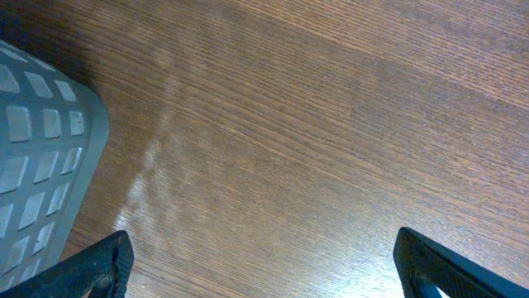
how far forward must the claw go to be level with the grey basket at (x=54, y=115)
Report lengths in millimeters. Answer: 98
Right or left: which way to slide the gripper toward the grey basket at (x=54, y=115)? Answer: left
